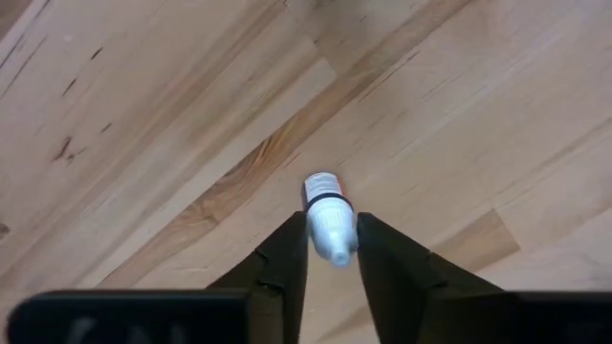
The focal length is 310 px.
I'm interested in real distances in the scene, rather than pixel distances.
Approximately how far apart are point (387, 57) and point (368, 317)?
133mm

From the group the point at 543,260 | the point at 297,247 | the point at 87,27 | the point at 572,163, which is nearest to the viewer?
the point at 297,247

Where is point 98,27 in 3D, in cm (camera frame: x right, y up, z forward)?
(-7.3, 5.2, 10.7)

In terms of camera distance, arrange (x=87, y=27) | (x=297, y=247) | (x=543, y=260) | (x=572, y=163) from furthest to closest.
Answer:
1. (x=543, y=260)
2. (x=572, y=163)
3. (x=87, y=27)
4. (x=297, y=247)

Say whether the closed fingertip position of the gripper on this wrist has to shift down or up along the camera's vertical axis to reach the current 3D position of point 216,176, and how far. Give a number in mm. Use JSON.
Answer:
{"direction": "up", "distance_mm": 18}

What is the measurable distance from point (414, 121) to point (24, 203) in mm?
169

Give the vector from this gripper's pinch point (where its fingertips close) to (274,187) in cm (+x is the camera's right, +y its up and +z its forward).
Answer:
(-2.5, 1.3, 2.6)

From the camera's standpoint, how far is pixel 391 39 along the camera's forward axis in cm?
11.4

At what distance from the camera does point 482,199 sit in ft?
0.468

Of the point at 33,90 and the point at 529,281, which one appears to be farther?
the point at 529,281

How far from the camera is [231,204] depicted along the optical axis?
0.137 m

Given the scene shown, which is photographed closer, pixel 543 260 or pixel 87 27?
pixel 87 27

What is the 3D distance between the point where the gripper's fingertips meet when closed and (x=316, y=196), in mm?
15

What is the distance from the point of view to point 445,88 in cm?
12.2

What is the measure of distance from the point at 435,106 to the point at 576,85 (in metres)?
0.057

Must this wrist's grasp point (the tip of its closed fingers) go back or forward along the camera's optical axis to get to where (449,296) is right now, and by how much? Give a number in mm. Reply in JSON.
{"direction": "back", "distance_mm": 58}

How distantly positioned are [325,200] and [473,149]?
7.2 cm

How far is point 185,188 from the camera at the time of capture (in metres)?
0.133

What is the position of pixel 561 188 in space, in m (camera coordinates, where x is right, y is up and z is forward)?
(0.118, -0.007, 0.142)

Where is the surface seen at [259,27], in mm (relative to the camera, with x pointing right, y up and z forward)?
(-17, 53, 110)

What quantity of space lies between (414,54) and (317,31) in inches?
1.48

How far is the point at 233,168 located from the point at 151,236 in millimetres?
53

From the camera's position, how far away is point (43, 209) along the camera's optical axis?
134 mm

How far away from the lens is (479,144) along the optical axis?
0.433 feet

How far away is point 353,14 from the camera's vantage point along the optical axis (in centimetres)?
11.0

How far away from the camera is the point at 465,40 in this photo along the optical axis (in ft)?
0.378

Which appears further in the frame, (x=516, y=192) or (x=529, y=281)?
(x=529, y=281)
